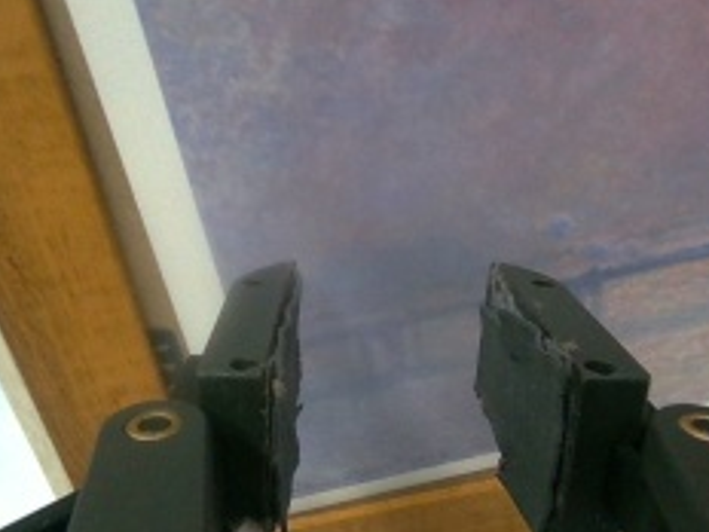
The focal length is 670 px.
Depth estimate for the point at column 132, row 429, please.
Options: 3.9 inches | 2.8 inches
2.8 inches
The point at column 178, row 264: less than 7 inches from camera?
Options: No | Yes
Yes
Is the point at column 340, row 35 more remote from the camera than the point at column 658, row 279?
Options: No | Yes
No
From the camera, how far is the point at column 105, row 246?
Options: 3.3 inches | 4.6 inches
4.6 inches
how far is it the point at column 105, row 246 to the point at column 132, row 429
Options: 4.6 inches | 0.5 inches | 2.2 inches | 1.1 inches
2.2 inches
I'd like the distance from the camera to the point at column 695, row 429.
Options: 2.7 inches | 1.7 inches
2.7 inches
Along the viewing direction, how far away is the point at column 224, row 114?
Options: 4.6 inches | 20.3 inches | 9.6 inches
4.6 inches
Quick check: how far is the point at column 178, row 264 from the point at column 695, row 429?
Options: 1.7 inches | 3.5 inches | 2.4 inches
3.5 inches
